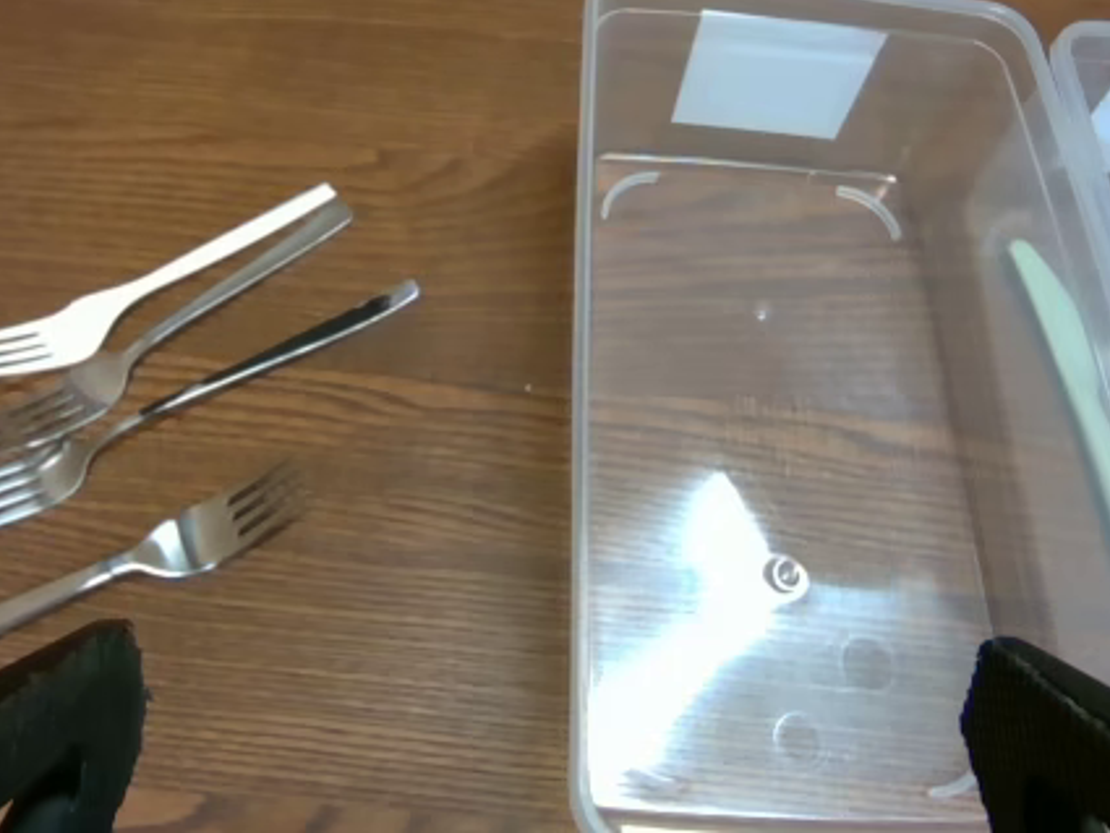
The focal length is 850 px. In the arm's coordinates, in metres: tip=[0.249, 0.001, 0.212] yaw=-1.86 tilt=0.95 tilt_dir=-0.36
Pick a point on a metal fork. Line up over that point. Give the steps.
Metal fork: at (218, 531)
Where the gripper would land: (497, 768)
Offset right in the picture ≈ -0.107 m
Offset up in the picture ≈ 0.080 m
Picture right, in the arm's axes = (cos(yaw), sin(yaw)) = (cos(-1.86), sin(-1.86)) = (-0.285, -0.958)
Picture up, in the arm's axes = (-sin(yaw), cos(yaw)) = (0.958, -0.285)
Move = offset right × picture right + offset up × picture up = -0.107 × (-0.285, -0.958) + 0.080 × (0.958, -0.285) = (0.107, 0.080) m
Target = tip + move = (0.249, 0.001) + (0.107, 0.080) = (0.356, 0.081) m
Distance to move = √(0.107² + 0.080²) = 0.134 m
Lined up before the move (within 0.02 m)? 0.134 ≥ 0.02, so no
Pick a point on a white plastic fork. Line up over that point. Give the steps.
White plastic fork: at (53, 340)
Where the gripper would land: (497, 768)
Offset right in the picture ≈ -0.188 m
Offset up in the picture ≈ 0.157 m
Picture right, in the arm's axes = (cos(yaw), sin(yaw)) = (cos(-1.86), sin(-1.86)) = (-0.285, -0.958)
Picture up, in the arm's axes = (-sin(yaw), cos(yaw)) = (0.958, -0.285)
Move = offset right × picture right + offset up × picture up = -0.188 × (-0.285, -0.958) + 0.157 × (0.958, -0.285) = (0.204, 0.135) m
Target = tip + move = (0.249, 0.001) + (0.204, 0.135) = (0.453, 0.136) m
Distance to move = √(0.204² + 0.135²) = 0.245 m
Lined up before the move (within 0.02 m)? 0.245 ≥ 0.02, so no
